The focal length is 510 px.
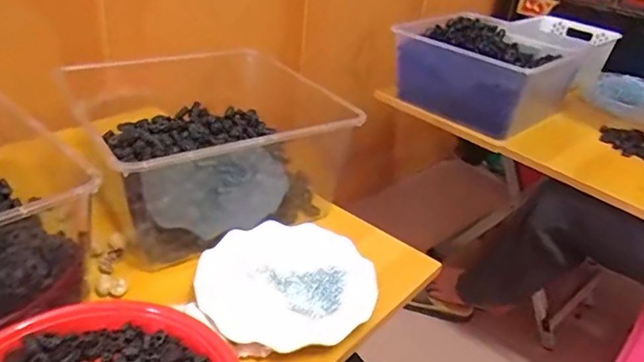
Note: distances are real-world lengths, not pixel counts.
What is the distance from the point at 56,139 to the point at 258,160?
285 mm

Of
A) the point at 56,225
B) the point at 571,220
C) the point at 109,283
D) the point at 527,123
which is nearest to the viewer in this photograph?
the point at 109,283

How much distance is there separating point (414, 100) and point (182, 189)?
2.109 ft

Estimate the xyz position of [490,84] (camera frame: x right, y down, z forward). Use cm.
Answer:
(30.1, -17.4, 91.8)

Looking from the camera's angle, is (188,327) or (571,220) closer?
(188,327)

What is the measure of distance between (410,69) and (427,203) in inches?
39.86

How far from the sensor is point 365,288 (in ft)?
1.77

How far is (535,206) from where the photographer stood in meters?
0.89

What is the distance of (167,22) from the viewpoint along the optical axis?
3.252 feet

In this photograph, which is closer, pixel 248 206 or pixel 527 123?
pixel 248 206

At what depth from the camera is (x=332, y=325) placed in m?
0.51

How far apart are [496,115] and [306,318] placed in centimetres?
64.4

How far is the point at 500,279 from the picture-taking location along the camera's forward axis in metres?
1.32

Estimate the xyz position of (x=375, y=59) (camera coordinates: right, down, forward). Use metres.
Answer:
(0.157, -0.355, 1.491)

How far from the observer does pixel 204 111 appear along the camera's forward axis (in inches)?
30.68

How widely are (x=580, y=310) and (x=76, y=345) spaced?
4.139 ft

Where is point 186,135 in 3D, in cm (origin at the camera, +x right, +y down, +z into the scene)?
(-19.1, -6.4, 72.0)

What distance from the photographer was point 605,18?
1.57 m

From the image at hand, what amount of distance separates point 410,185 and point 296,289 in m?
1.49

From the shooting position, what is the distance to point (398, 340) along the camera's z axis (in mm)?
1048

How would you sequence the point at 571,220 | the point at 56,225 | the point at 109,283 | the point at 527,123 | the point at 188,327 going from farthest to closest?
the point at 527,123, the point at 571,220, the point at 56,225, the point at 109,283, the point at 188,327

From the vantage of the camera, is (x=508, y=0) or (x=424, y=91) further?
(x=508, y=0)

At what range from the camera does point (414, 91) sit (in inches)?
43.57
